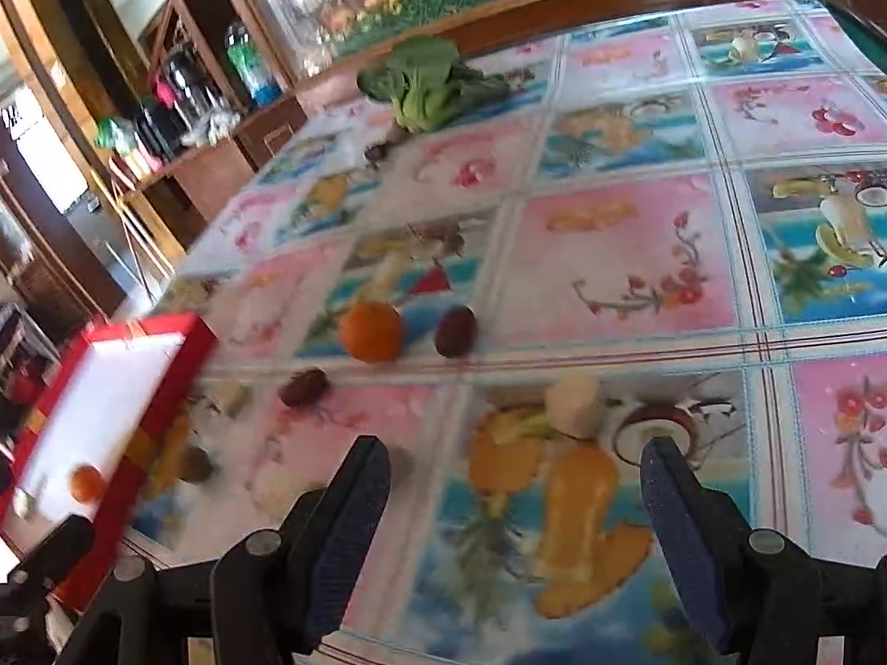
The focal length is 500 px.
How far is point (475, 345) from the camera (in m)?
0.26
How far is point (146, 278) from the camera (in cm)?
195.4
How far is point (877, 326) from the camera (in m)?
0.18
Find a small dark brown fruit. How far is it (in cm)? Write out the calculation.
Position in the image: (455, 334)
Endpoints: (447, 358), (465, 307)
Apparent span = √((465 - 447)² + (358 - 307)²) = 54 px
Real span ≈ 2.8 cm
Distance = focal length · real span / apparent span = 500 · 2.8 / 54 = 25.9 cm
